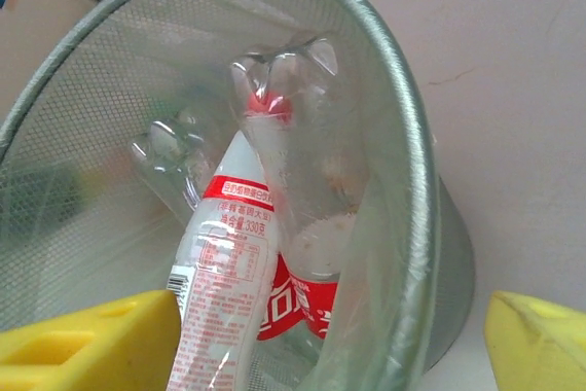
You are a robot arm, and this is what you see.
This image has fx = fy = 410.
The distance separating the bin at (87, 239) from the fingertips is 0.233 m.
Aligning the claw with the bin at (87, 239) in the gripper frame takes 0.160 m left and 0.089 m down.
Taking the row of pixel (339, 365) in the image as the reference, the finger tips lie above it.
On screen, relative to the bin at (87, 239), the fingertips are lower.
